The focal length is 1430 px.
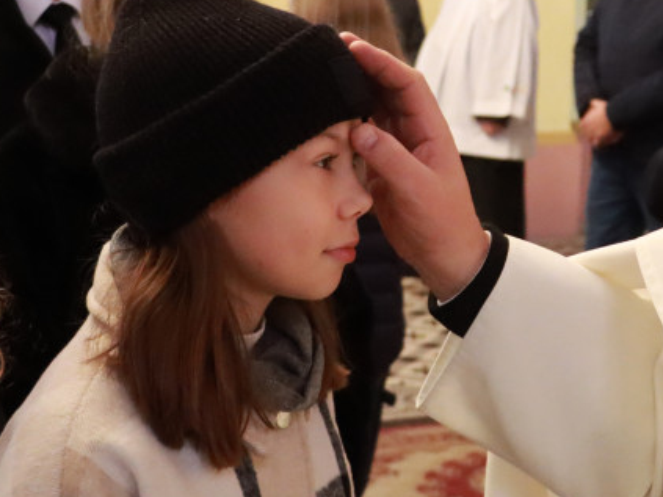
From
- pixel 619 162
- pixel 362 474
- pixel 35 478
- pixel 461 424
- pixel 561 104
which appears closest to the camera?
pixel 35 478

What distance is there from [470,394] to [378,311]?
3.84ft

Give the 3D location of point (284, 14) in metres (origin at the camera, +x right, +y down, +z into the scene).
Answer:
(-0.05, -0.25, 1.51)

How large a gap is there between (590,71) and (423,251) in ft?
13.2

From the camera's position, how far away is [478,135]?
19.7ft

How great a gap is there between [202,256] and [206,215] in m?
0.04

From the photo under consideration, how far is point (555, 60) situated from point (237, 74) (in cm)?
618

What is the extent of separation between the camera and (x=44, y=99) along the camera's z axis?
7.27 feet

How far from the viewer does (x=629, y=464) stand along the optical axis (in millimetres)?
1705

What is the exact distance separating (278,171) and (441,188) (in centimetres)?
26

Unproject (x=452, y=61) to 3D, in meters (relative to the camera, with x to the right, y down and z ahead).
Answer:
(0.51, -0.79, 6.00)

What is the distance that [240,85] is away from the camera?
146cm

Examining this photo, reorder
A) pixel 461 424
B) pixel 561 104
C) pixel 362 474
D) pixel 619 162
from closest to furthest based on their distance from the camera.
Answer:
pixel 461 424
pixel 362 474
pixel 619 162
pixel 561 104

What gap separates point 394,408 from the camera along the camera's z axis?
16.8ft

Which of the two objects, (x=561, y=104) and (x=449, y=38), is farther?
(x=561, y=104)

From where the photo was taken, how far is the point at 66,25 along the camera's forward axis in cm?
285

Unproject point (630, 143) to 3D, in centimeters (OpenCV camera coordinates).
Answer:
(111, -39, 525)

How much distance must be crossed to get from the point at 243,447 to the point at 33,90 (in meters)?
0.94

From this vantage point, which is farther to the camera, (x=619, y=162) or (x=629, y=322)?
(x=619, y=162)

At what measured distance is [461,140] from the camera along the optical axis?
237 inches

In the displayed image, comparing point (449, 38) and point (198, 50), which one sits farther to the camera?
point (449, 38)

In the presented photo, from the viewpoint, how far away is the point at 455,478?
14.7 feet

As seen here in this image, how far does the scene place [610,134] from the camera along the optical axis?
17.1 feet
